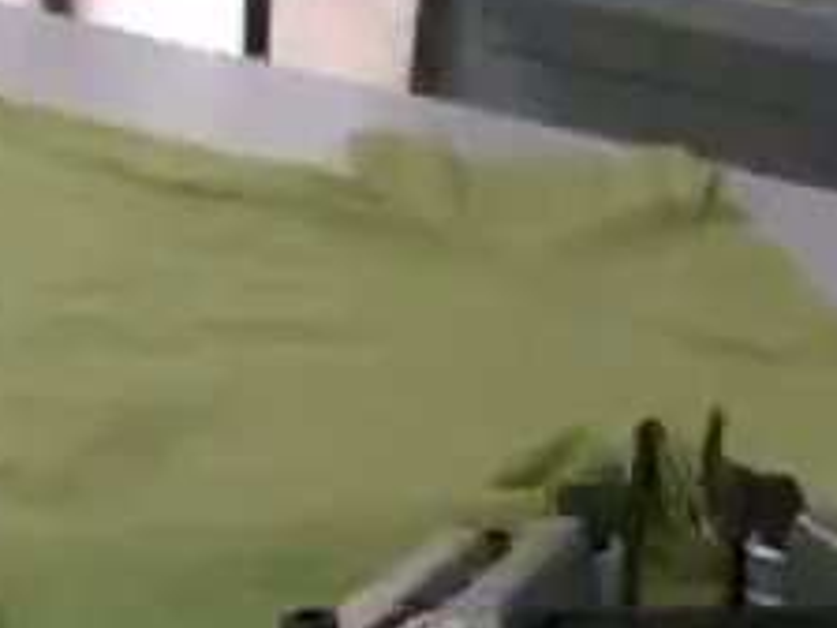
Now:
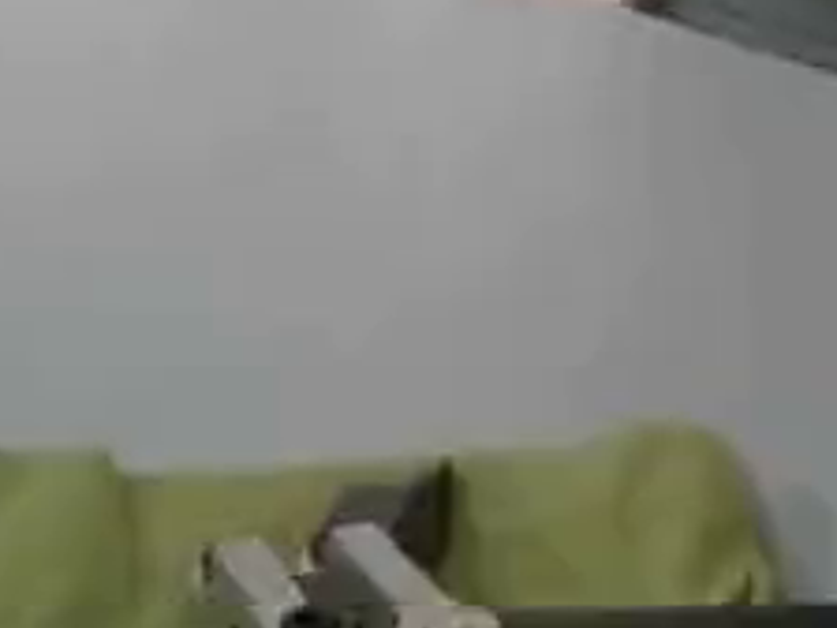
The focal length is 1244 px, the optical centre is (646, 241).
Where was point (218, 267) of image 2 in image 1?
[147, 235]
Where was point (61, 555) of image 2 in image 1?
[87, 371]
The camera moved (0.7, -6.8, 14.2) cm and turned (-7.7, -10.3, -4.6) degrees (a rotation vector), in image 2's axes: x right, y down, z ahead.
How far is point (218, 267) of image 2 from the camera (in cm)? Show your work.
In image 1: (147, 235)
Lens distortion: small
Without the rotation = (147, 235) rotated by (7.7, 10.3, 4.6) degrees = (396, 41)
Parallax in y = 41 - 267 = -226 px
Pixels from centre = 41 - 241 = -200 px
Depth = (focal length * move down - pixels from centre * move ahead) / parallax = (1244 * (-6.8) - (-200) * 14.2) / (-226) = (-8459.2 - (-2840)) / (-226) = -5619.2 / (-226) = 24.9 cm
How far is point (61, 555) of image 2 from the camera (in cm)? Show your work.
In image 1: (87, 371)
Lens distortion: small
Without the rotation = (87, 371) rotated by (7.7, 10.3, 4.6) degrees = (338, 167)
Parallax in y = 167 - 555 = -388 px
Pixels from centre = 167 - 241 = -74 px
Depth = (focal length * move down - pixels from centre * move ahead) / parallax = (1244 * (-6.8) - (-74) * 14.2) / (-388) = (-8459.2 - (-1050.8)) / (-388) = -7408.4 / (-388) = 19.1 cm
